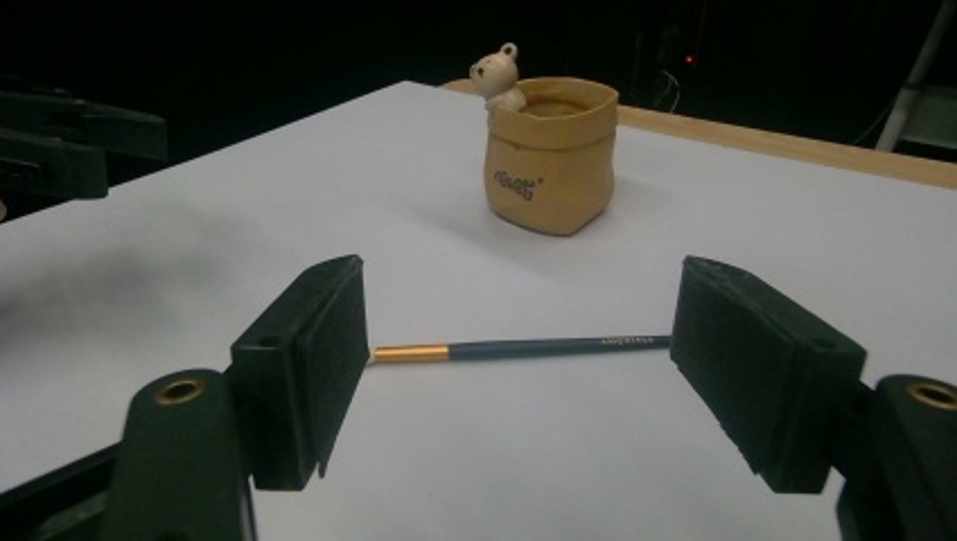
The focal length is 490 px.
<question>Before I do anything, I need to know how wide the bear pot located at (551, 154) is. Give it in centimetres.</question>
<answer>Approx. 7.6 centimetres.</answer>
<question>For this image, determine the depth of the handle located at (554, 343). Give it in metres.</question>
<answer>Approx. 0.228 metres.</answer>
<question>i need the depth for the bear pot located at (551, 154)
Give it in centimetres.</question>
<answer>Approx. 27.4 centimetres.</answer>
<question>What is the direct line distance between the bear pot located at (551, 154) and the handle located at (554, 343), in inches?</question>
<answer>Approx. 4.3 inches.</answer>
